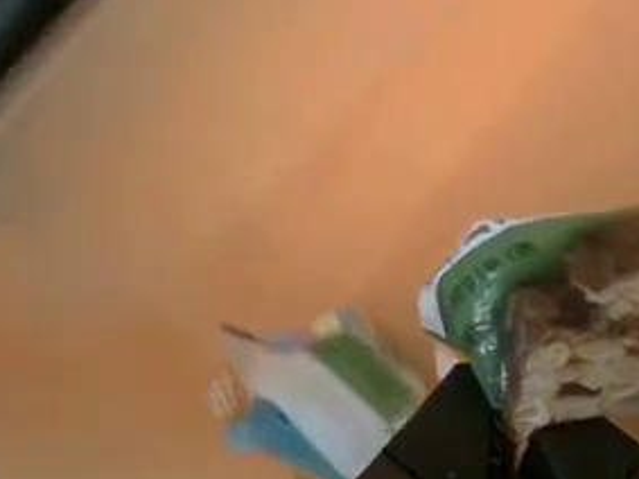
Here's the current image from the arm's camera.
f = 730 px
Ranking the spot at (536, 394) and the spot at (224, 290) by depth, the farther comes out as the spot at (224, 290).
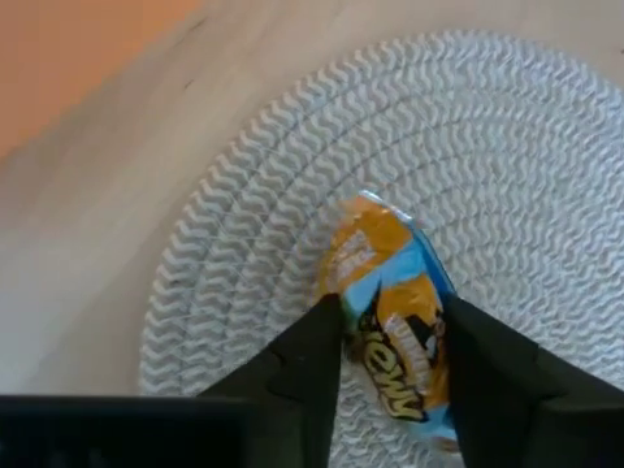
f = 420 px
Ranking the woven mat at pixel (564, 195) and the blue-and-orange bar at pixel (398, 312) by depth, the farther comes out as the woven mat.
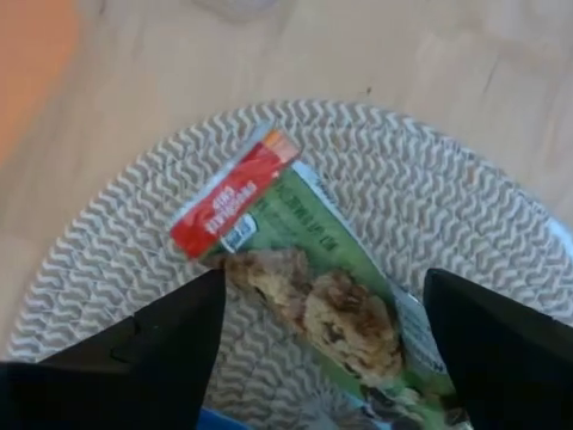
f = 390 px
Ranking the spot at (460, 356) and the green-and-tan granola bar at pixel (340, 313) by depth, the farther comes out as the green-and-tan granola bar at pixel (340, 313).
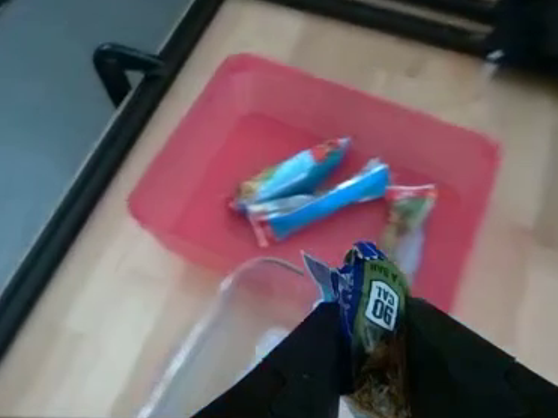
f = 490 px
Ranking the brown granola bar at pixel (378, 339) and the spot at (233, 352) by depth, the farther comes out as the spot at (233, 352).
